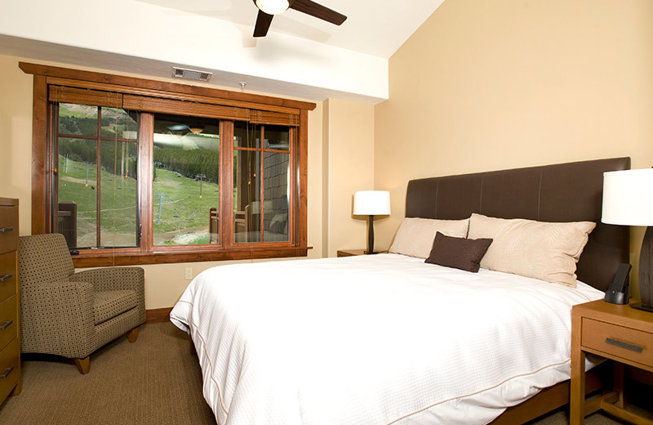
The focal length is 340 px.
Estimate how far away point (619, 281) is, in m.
1.73
